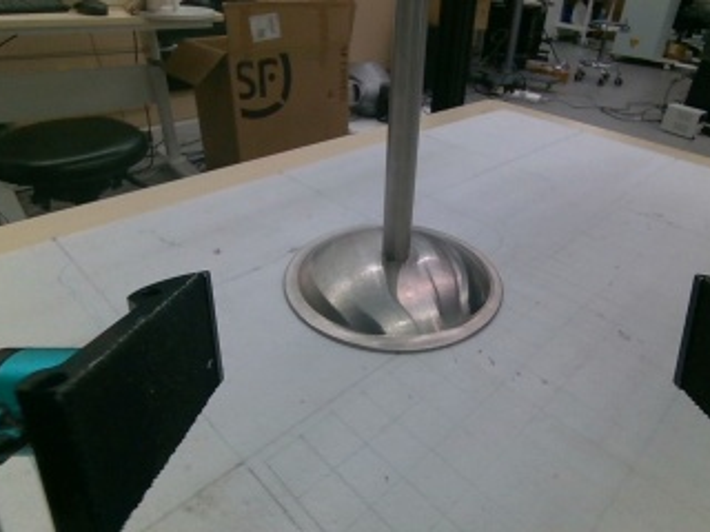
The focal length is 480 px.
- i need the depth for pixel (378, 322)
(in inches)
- 11.6 in
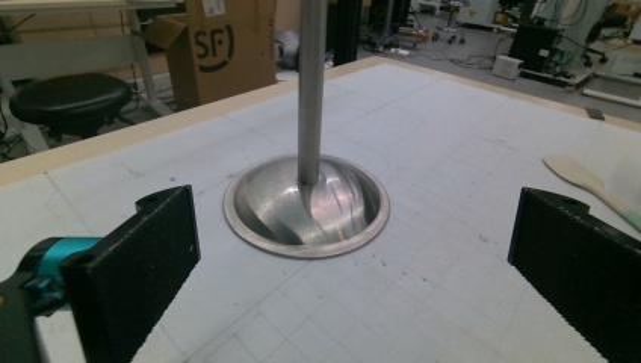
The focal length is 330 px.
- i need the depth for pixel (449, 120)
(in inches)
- 18.7 in
